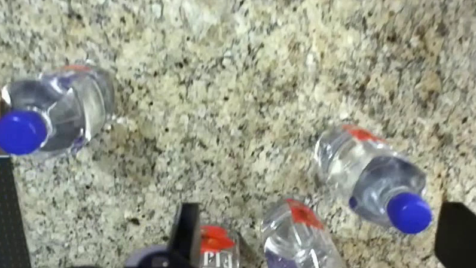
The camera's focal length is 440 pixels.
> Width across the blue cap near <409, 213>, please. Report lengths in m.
0.031 meters
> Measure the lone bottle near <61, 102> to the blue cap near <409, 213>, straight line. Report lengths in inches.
11.0 inches
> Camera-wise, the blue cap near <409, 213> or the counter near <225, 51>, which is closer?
The blue cap
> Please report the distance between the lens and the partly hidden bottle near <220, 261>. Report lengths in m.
0.442 meters
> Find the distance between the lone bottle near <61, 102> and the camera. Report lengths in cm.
33.2 centimeters
